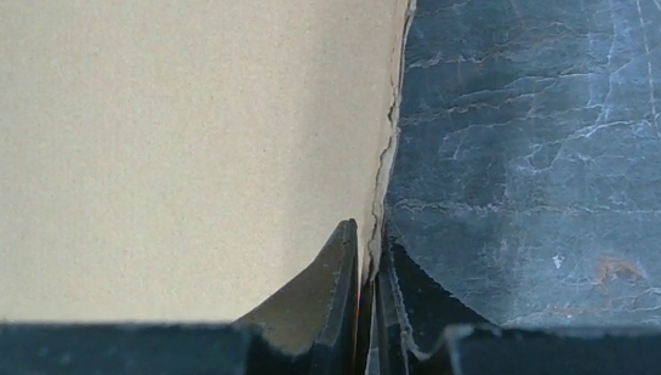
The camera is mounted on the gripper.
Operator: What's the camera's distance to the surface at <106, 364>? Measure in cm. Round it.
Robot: 3cm
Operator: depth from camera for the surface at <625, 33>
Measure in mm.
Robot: 194mm
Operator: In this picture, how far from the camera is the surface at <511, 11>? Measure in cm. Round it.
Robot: 20cm
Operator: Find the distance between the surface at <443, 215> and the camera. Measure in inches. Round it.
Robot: 8in
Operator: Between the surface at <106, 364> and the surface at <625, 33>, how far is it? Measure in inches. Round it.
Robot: 9in
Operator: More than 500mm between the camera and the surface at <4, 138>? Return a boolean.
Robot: false
